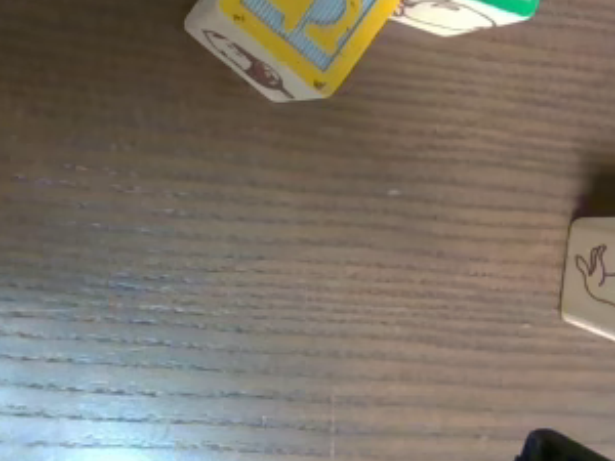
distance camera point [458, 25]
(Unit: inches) 6.5
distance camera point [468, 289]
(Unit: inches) 7.7
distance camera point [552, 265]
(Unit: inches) 8.0
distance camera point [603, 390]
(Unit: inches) 8.6
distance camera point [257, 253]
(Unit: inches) 6.7
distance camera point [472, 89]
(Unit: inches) 7.3
